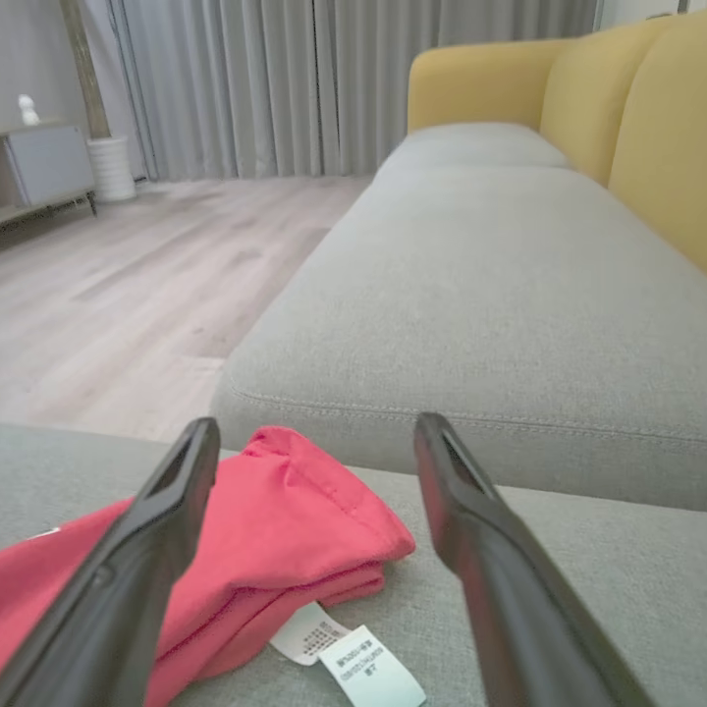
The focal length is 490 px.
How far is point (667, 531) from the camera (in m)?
0.238
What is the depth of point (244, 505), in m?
0.238
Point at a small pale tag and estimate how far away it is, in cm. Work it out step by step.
Pixel: (311, 629)
Opposite edges: (288, 658), (328, 616)
Size in pixels = √((328 − 288)² + (658 − 616)²) = 58 px
True size ≈ 2.3 cm
Distance from the camera = focal length × true size / size in pixels = 490 × 2.3 / 58 = 19.4 cm
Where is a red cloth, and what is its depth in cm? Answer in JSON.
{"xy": [302, 533], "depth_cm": 21.4}
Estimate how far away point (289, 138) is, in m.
3.270
